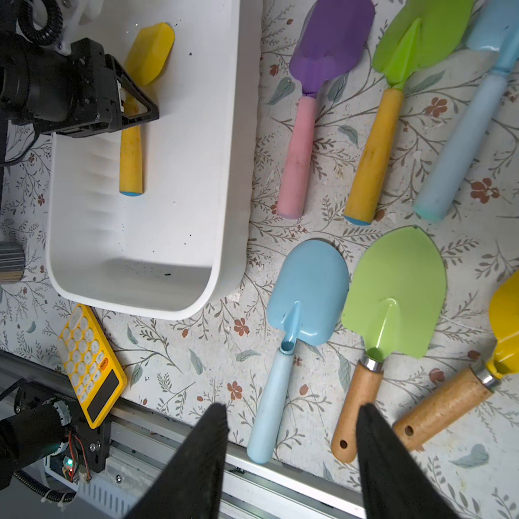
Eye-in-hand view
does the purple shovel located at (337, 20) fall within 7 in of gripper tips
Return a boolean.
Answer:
False
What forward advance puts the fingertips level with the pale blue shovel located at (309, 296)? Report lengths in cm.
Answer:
15.9 cm.
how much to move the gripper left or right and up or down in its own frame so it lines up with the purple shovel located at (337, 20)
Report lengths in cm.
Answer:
3.7 cm right, 14.7 cm up.
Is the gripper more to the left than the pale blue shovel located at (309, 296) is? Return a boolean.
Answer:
True
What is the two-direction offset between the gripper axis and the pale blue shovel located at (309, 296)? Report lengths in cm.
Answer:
1.1 cm right, 6.2 cm down.
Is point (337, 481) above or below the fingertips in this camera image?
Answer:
Below.
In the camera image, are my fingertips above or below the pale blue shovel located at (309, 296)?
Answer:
Below.
